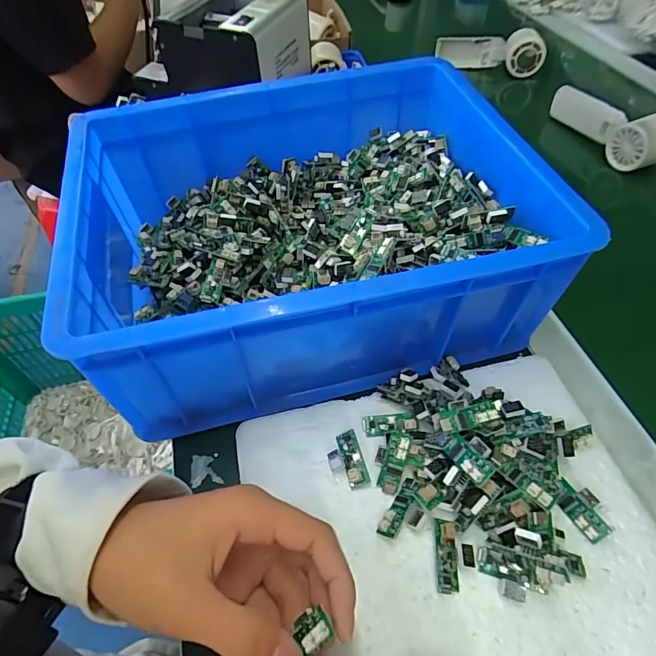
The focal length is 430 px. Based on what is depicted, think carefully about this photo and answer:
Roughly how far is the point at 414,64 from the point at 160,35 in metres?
0.273

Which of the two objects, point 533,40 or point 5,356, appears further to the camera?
point 5,356

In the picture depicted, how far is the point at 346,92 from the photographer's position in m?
0.392

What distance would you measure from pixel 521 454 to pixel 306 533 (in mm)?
146

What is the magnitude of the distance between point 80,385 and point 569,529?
42.97 inches

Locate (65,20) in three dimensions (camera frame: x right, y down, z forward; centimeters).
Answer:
(-39.0, -45.7, 64.2)

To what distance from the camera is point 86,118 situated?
0.358m

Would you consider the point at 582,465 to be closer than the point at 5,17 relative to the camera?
Yes

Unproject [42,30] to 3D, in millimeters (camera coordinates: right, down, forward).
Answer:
(-423, -440, 640)

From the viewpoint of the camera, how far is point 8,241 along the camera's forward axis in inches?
59.03

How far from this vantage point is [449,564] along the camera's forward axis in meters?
0.253

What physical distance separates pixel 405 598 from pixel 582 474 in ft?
0.468

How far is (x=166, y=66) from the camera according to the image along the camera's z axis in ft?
1.605

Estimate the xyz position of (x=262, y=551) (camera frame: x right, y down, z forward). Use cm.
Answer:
(-3.5, 11.9, 23.1)

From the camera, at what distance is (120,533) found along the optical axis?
0.213m

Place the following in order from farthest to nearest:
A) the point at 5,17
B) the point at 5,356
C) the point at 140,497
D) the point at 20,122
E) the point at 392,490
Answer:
1. the point at 5,356
2. the point at 20,122
3. the point at 5,17
4. the point at 392,490
5. the point at 140,497

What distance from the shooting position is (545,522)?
24.4cm

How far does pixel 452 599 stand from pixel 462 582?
0.011 m

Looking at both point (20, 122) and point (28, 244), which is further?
point (28, 244)

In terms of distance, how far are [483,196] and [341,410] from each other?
8.27 inches

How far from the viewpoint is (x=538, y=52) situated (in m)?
0.653

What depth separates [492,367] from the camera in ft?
1.123

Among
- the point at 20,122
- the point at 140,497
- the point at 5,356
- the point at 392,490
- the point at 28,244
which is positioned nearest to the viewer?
the point at 140,497
